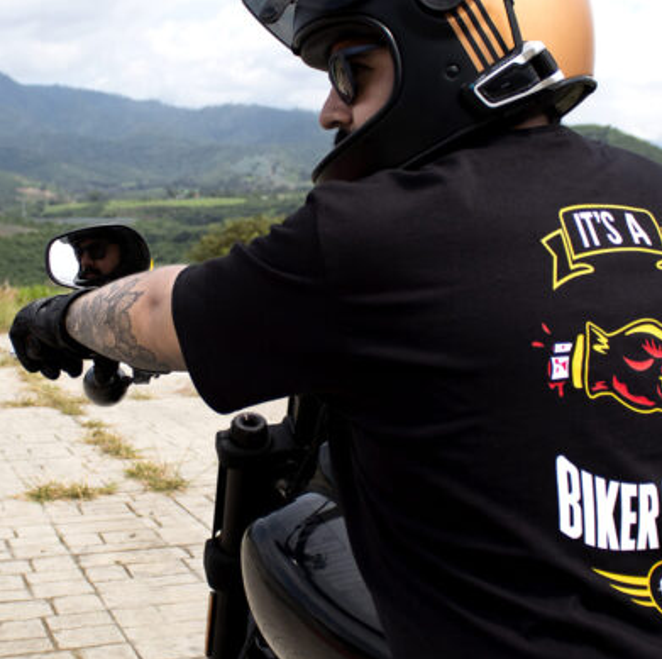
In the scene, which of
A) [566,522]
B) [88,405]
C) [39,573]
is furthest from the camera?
[88,405]

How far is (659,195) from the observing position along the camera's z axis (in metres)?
1.51

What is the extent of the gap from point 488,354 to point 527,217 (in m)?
0.18

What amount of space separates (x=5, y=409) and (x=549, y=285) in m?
8.54

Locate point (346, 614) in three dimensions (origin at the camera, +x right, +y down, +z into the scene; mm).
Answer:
(22, 404, 1632)

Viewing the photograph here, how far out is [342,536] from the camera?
1.71 meters

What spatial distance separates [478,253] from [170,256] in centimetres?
5123

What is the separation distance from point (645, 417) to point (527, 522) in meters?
0.19

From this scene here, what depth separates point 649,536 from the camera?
1.29 m

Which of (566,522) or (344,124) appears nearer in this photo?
(566,522)

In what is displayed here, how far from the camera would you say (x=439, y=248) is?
1.33m

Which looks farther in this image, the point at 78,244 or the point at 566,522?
the point at 78,244

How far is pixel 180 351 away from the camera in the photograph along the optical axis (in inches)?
59.7

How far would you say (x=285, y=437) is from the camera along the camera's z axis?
6.17 ft

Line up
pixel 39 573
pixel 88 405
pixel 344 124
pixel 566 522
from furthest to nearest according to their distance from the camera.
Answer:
pixel 88 405
pixel 39 573
pixel 344 124
pixel 566 522

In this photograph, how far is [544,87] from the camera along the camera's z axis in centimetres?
159

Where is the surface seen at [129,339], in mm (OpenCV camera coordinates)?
(-281, 14, 1626)

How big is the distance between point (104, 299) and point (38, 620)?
3.12 metres

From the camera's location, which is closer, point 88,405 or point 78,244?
point 78,244

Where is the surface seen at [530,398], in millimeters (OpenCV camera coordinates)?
(224, 78, 1278)

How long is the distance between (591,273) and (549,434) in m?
0.21

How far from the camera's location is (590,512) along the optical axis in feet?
4.15

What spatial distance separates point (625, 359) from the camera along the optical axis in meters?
1.31
